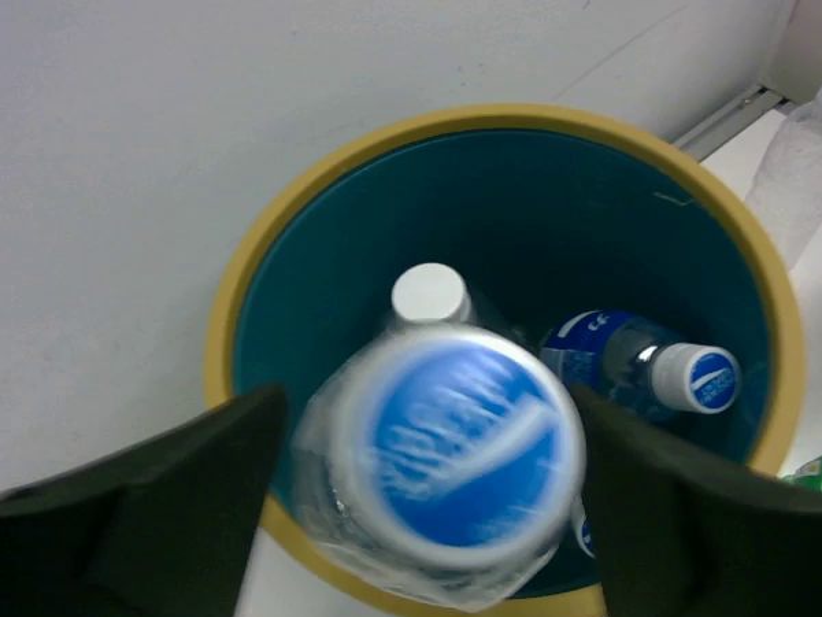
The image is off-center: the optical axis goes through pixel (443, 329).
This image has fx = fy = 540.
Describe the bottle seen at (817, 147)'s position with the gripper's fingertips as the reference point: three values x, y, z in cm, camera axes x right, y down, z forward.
[27.9, -15.1, 23.8]
